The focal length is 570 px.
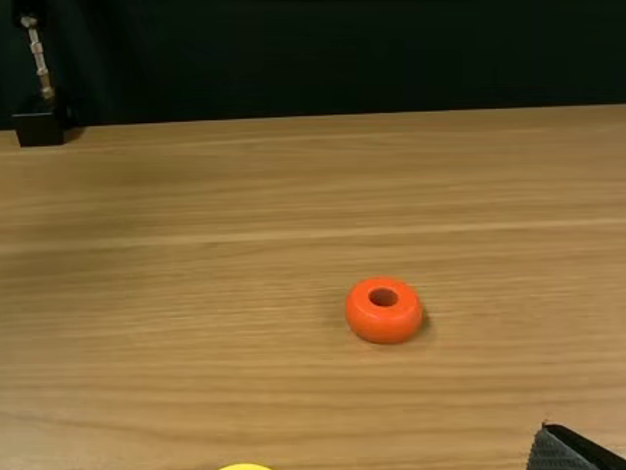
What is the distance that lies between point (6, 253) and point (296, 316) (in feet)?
0.742

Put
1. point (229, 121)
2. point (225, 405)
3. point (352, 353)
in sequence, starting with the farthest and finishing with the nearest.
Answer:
point (229, 121), point (352, 353), point (225, 405)

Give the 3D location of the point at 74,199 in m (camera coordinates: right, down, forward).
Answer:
(-0.203, -0.031, 0.463)

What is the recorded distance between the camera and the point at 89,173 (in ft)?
1.656

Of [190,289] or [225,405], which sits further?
[190,289]

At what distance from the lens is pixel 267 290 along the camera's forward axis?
1.200 ft

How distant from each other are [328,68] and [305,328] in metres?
0.450

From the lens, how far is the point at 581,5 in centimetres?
68.4

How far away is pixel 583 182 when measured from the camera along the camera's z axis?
0.494m

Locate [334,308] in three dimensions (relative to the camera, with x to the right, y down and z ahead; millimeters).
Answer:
(12, 46, 353)

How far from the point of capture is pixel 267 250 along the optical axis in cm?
40.5

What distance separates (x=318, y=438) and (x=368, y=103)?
0.532 metres

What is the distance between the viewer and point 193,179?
1.622 feet

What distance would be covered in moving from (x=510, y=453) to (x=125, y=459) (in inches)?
7.14

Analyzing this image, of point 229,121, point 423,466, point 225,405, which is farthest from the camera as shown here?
point 229,121

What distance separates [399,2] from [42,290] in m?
0.517

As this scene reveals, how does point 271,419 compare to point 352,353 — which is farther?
point 352,353

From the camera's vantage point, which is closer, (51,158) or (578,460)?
(578,460)

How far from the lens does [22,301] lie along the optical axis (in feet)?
1.154

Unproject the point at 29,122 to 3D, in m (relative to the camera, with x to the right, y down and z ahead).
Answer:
(-0.285, -0.114, 0.543)

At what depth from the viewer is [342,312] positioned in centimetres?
34.9

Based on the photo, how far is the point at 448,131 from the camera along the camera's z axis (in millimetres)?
584

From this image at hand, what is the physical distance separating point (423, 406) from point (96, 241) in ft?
0.865
